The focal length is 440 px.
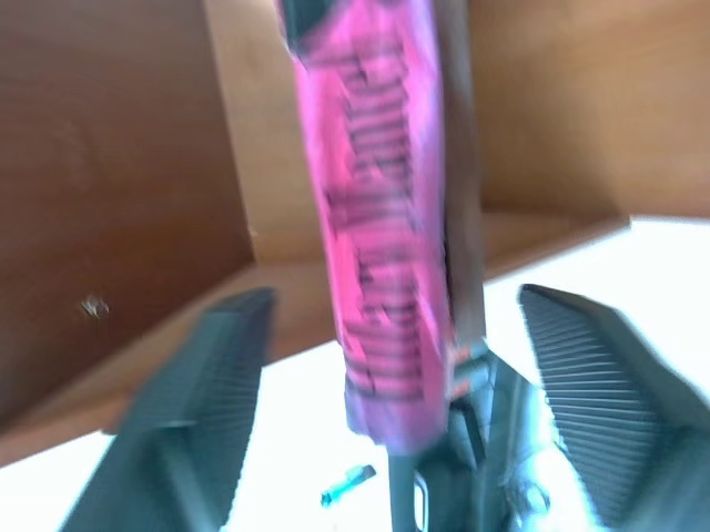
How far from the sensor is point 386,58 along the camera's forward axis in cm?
8.3

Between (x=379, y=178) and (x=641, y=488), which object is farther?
(x=379, y=178)

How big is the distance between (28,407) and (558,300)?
0.500 feet

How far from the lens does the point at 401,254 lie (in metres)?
0.090

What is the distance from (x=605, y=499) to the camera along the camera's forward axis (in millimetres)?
72

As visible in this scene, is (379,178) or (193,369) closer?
(193,369)

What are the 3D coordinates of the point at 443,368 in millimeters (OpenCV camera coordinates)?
(20, 23, 98)

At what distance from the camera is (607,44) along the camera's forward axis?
24.0cm

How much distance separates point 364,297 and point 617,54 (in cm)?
23.7

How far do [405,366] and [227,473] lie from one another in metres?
0.042

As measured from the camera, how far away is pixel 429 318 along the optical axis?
93 millimetres

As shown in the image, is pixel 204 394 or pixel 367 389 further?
pixel 367 389

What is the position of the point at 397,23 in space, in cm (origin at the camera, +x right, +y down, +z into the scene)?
(0.8, -4.6, 8.2)

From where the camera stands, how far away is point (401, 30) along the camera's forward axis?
0.082m

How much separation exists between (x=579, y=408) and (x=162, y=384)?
0.236 feet

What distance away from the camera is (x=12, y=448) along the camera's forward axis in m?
0.117

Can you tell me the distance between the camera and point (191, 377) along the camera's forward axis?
6.5 centimetres

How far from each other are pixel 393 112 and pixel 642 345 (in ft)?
0.199

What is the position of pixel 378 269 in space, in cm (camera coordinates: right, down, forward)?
(0.5, 0.0, 9.1)

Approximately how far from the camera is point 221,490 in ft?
0.231

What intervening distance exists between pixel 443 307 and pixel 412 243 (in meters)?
0.016
